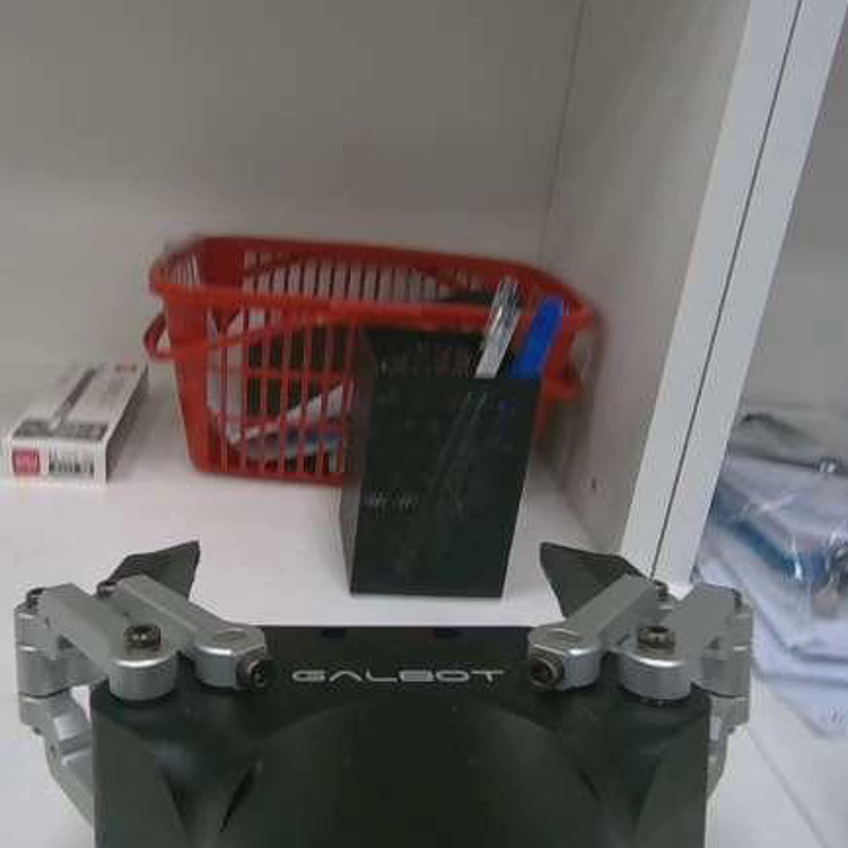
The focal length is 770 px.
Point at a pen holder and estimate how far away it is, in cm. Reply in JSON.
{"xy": [439, 480], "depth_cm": 33.4}
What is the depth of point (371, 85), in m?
0.53
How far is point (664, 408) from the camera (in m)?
0.35
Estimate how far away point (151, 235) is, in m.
0.56
